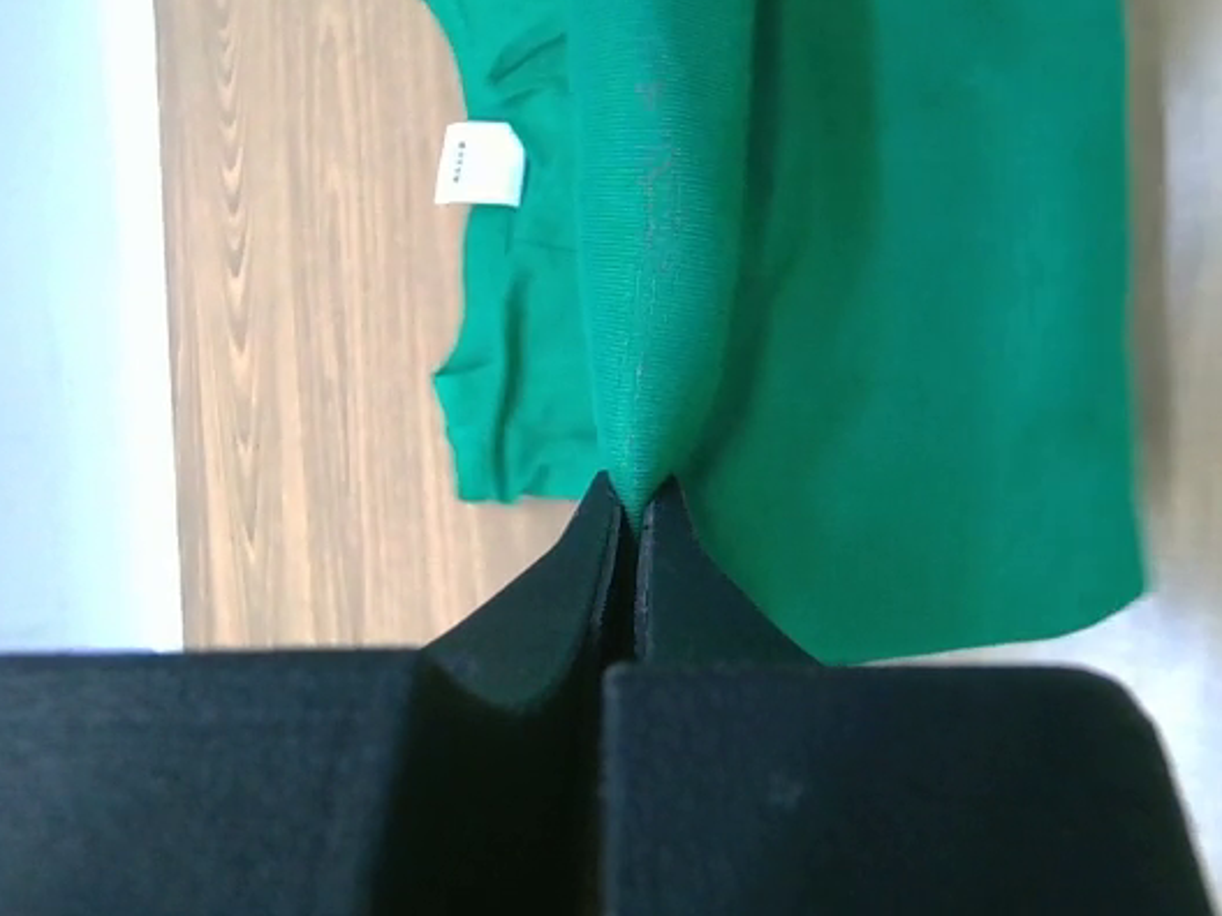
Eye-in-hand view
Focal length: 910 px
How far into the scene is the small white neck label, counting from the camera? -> 12.8 inches
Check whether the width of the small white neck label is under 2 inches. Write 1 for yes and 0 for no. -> 1
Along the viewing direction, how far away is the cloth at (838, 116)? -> 7.9 inches
